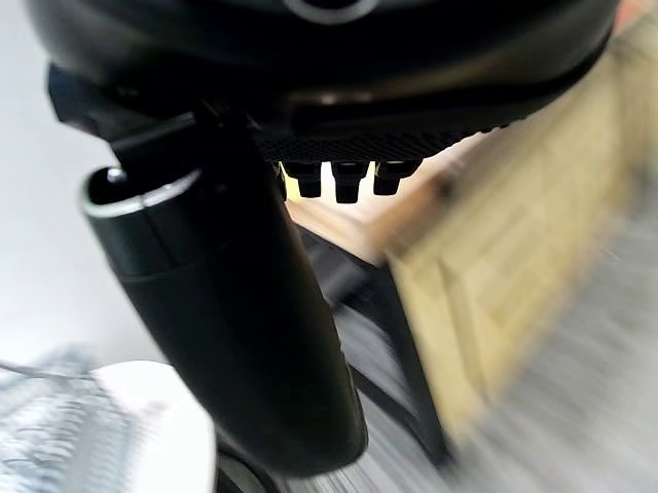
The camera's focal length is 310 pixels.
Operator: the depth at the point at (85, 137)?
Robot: Approximately 27.5 in.
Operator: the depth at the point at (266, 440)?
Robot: Approximately 2.9 in.
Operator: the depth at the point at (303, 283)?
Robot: Approximately 2.6 in.
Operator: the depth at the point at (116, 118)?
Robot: Approximately 2.0 in.
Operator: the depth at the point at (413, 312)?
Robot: Approximately 18.1 in.
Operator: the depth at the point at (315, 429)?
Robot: Approximately 3.0 in.
